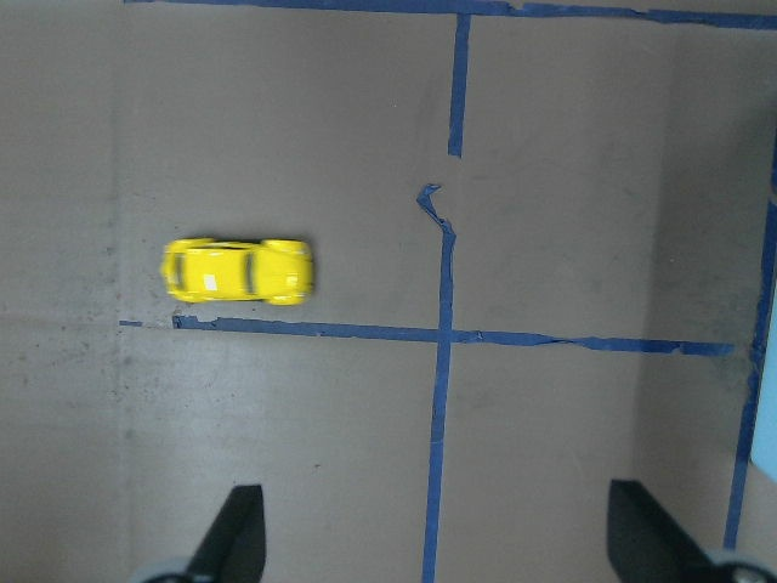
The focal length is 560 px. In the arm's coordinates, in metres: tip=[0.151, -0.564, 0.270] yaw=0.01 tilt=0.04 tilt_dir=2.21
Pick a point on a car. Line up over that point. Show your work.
Car: pixel (203, 270)
Spot straight below the gripper: (417, 346)
Gap right in the image ≈ -0.155 m
Gap up in the image ≈ 0.063 m
Image right, in the arm's axes = (cos(yaw), sin(yaw)) = (cos(0.01), sin(0.01)) = (1.000, 0.010)
Image up, in the arm's axes = (-sin(yaw), cos(yaw)) = (-0.010, 1.000)
Move = gap right × image right + gap up × image up = -0.155 × (1.000, 0.010) + 0.063 × (-0.010, 1.000) = (-0.156, 0.061) m
Target = tip + move = (0.151, -0.564) + (-0.156, 0.061) = (-0.005, -0.503) m
Length of the move = √((-0.156)² + 0.061²) = 0.168 m
Lined up already (within 0.02 m)? 0.168 ≥ 0.02, so no
